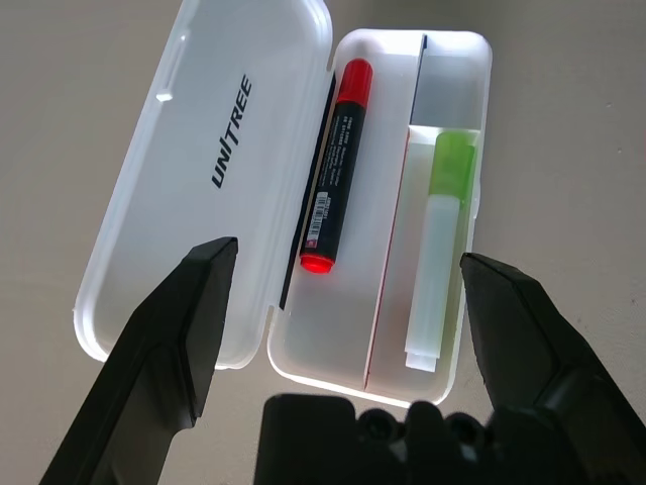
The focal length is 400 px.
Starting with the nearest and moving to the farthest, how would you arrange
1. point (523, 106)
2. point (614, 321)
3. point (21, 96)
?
point (614, 321) → point (523, 106) → point (21, 96)

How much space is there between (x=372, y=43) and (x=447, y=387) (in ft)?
0.63

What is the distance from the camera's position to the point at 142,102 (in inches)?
10.87

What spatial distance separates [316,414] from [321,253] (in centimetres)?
13.7

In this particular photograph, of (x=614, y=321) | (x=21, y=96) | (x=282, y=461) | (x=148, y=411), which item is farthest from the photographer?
(x=21, y=96)

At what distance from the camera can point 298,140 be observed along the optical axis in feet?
0.70

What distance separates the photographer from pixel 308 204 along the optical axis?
0.22 meters

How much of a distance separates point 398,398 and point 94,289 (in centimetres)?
13.2

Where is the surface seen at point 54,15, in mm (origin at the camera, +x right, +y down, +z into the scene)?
(-219, -187, 326)

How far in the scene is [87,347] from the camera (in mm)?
123

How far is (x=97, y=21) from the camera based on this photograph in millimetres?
313

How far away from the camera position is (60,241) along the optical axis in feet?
0.83

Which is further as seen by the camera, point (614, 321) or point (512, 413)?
point (614, 321)

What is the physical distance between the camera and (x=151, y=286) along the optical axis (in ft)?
0.47

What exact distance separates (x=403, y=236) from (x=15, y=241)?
249 mm

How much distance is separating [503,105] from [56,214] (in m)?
0.28

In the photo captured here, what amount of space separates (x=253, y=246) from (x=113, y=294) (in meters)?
0.07

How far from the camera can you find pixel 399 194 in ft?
0.70

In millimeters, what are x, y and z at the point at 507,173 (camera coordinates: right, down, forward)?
(97, -37, 208)

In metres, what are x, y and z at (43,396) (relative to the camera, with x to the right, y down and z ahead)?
(-0.155, 0.085, 0.222)

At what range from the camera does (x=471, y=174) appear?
0.19 metres

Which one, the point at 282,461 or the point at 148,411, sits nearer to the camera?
the point at 282,461

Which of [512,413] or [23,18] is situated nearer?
[512,413]
